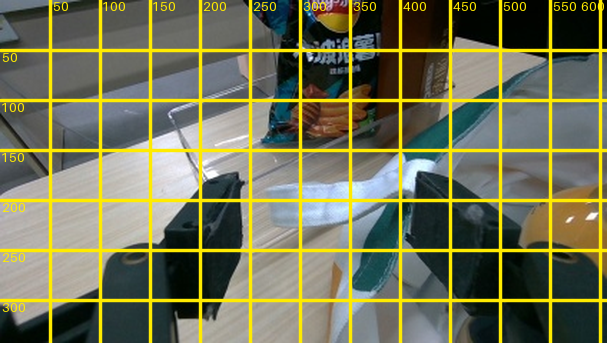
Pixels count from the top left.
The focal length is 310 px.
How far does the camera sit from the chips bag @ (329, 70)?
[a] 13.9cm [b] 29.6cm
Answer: [b] 29.6cm
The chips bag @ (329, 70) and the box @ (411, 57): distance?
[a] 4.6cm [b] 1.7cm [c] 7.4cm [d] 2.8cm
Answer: [c] 7.4cm
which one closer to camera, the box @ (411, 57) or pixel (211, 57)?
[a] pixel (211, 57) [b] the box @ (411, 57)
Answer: [b] the box @ (411, 57)
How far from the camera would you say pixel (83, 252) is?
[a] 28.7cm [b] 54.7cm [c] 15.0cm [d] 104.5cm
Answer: [a] 28.7cm
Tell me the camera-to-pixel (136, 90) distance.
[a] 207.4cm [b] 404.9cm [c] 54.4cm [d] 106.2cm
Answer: [a] 207.4cm
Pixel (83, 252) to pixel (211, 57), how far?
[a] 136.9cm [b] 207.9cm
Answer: [a] 136.9cm
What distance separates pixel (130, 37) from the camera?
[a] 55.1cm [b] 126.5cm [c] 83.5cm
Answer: [b] 126.5cm
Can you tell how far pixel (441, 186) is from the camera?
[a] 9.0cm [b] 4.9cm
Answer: [a] 9.0cm
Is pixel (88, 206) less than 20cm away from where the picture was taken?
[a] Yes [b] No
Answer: [b] No
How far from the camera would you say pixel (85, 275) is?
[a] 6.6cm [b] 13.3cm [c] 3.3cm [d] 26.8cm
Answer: [d] 26.8cm
